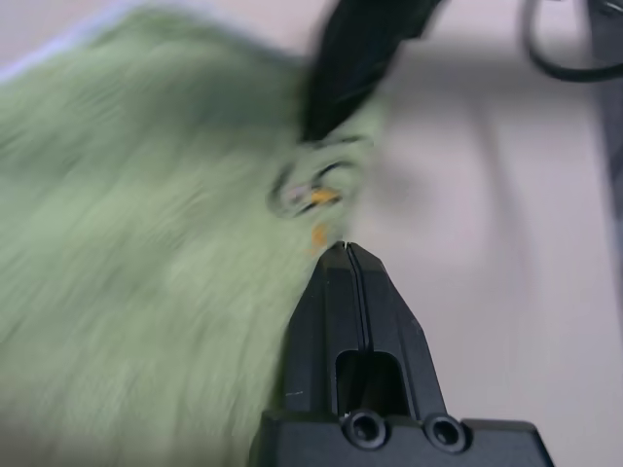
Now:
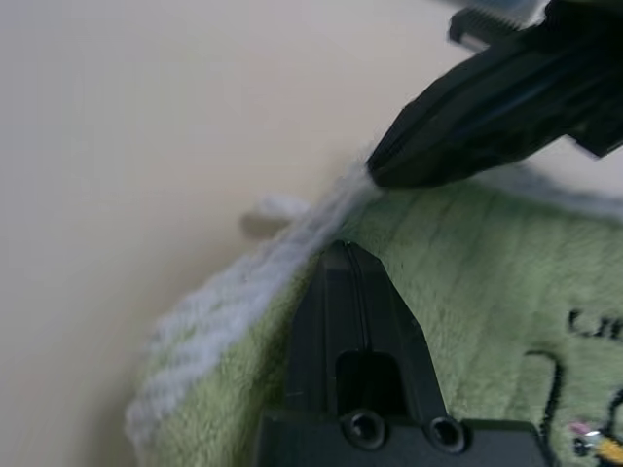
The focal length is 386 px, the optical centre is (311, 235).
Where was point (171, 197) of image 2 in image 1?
out of view
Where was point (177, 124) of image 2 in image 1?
out of view
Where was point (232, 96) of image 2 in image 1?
out of view
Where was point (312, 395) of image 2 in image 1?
on the gripper
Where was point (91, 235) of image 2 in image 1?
out of view
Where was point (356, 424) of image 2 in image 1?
on the gripper
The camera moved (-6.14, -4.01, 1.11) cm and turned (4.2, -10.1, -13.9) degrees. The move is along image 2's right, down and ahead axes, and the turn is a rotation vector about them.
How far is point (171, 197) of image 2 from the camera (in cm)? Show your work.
In image 1: out of view, so can't triangulate
Depth ≈ 16.5 cm
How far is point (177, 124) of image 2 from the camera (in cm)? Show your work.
In image 1: out of view, so can't triangulate
Depth ≈ 18.7 cm
